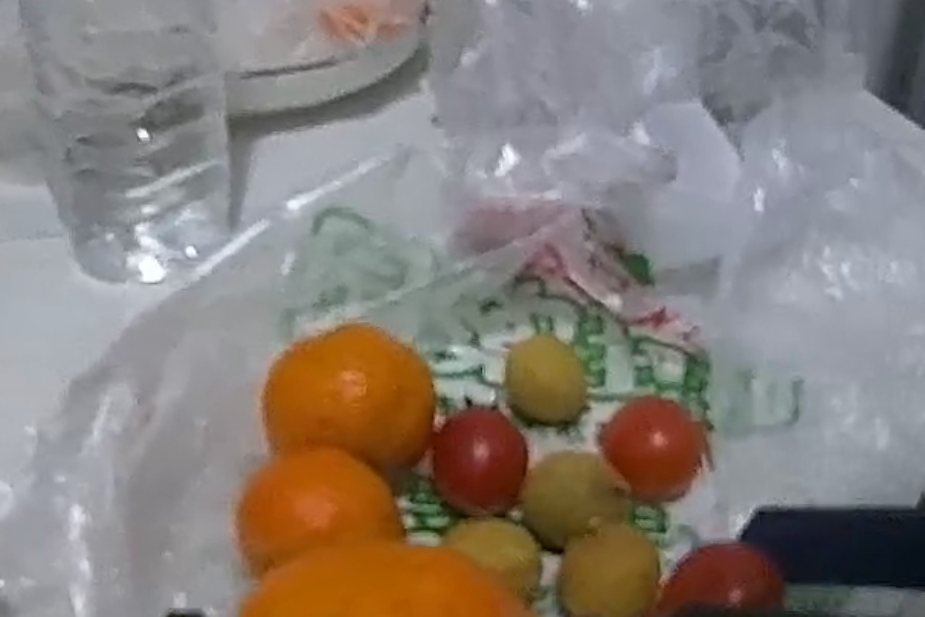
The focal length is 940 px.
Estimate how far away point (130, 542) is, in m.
0.20
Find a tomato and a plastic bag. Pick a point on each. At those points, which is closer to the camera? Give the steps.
Tomato: pixel (651, 439), depth ≈ 24.1 cm
Plastic bag: pixel (599, 5), depth ≈ 27.4 cm
Compare the depths: 24.1 < 27.4
Closer to the camera: tomato
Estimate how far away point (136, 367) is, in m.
0.20
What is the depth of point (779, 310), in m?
0.30
